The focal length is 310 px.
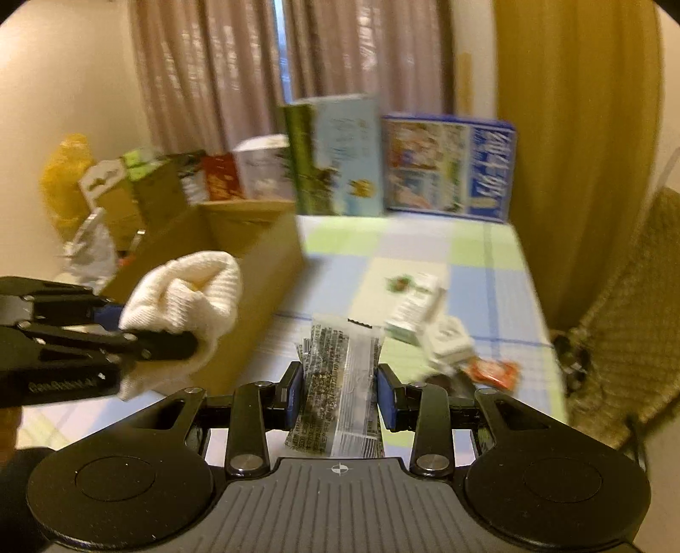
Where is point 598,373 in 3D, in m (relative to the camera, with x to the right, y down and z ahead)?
(0.724, 0.218, 0.641)

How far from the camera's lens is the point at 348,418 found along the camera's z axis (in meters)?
0.12

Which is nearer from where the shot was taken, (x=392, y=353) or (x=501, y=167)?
(x=392, y=353)

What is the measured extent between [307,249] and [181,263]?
0.46 m

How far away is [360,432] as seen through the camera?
11.9 cm

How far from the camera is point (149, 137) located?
5.398 feet

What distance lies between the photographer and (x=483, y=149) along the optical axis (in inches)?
21.91

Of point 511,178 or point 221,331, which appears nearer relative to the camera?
point 221,331

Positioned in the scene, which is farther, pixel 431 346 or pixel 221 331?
pixel 431 346

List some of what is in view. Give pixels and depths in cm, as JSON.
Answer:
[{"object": "small white-green carton", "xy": [415, 306], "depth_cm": 44.0}, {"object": "red snack pack", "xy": [493, 372], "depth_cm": 34.7}, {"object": "white plug adapter", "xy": [449, 345], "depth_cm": 37.9}, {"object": "box", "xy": [255, 272], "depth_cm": 41.8}, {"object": "checked tablecloth", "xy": [489, 263], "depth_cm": 54.0}]

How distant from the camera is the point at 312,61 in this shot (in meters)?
1.23

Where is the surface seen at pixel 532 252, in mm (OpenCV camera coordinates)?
(544, -120, 765)

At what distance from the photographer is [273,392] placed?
10.0cm

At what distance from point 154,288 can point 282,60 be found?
157.3 centimetres

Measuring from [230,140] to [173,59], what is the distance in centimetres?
69.5

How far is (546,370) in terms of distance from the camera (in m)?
0.35

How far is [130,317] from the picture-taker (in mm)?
151

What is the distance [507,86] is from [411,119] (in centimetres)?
25.6
